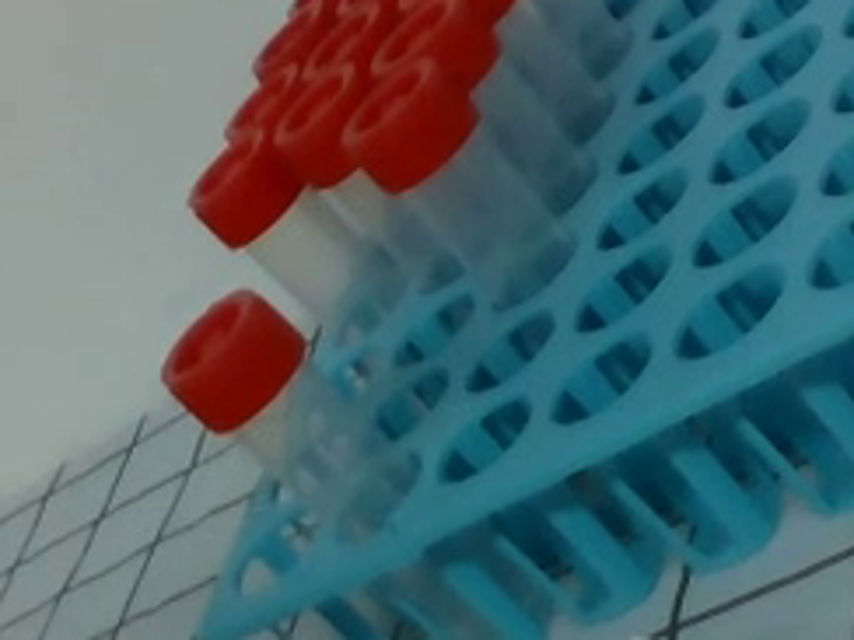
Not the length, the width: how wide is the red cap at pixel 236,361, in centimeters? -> ~2.8 cm
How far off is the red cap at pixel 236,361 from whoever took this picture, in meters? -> ~0.456 m
